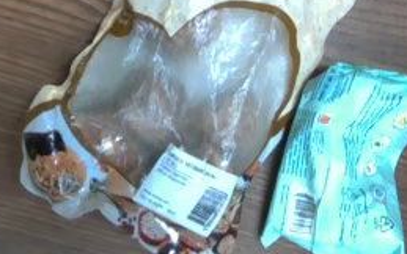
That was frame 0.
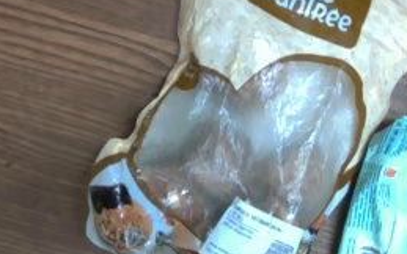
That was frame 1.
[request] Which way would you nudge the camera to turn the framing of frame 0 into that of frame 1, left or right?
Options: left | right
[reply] left
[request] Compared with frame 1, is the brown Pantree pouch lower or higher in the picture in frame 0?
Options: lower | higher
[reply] higher
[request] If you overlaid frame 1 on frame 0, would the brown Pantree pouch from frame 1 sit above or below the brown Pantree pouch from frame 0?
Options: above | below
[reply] below
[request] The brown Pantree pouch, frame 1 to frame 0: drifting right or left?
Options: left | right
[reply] left
